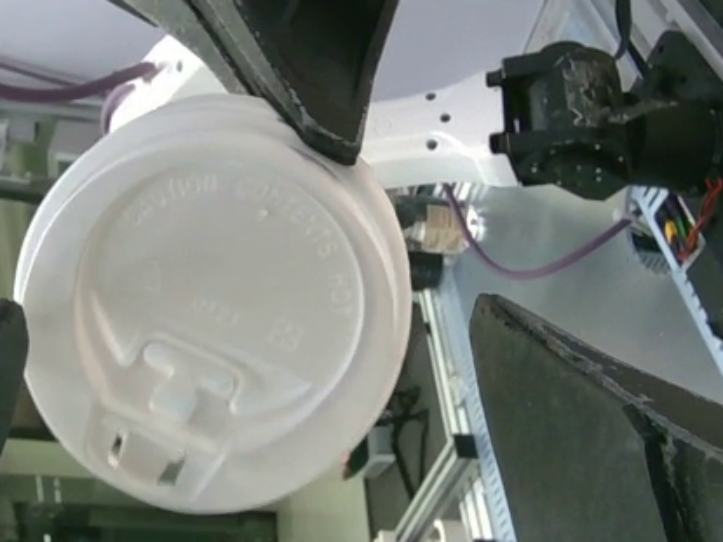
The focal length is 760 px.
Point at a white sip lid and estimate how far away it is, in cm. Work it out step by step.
Location: (215, 286)
Opposite edges: (106, 482), (308, 147)
Size in pixels = sqrt((308 - 106)^2 + (482 - 147)^2) = 391 px
Real size: about 8.4 cm
Depth = focal length * real size / size in pixels = 760 * 8.4 / 391 = 16.3 cm
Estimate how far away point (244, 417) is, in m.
0.16
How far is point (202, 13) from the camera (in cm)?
17.9
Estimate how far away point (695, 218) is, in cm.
50.1
